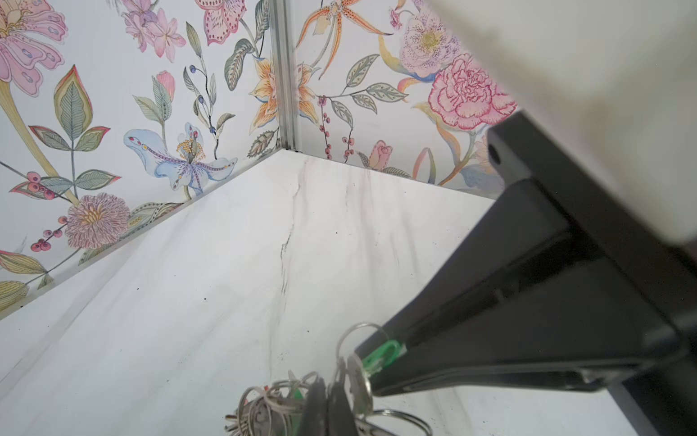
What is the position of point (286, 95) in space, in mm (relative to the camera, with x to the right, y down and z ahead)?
(-154, -278, 738)

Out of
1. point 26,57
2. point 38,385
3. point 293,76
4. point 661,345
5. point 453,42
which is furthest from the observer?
point 293,76

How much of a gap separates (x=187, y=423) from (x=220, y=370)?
0.050m

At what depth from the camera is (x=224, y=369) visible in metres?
0.292

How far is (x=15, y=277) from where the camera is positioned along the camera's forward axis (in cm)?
35.9

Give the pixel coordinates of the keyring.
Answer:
(428, 432)

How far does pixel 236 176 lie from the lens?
0.677 meters

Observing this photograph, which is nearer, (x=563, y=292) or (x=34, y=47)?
(x=563, y=292)

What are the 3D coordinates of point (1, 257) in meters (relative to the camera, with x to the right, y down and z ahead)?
(-0.431, 0.046, 0.342)

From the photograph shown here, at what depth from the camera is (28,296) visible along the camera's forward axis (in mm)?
374

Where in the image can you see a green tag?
(385,353)

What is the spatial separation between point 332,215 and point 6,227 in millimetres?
430

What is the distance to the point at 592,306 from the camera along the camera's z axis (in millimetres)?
74

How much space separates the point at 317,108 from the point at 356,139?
0.120m

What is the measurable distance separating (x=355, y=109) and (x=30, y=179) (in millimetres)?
569

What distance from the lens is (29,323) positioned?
1.050 feet

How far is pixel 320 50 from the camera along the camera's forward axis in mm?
673

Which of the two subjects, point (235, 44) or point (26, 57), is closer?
point (26, 57)

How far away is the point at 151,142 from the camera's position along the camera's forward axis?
48.4 centimetres
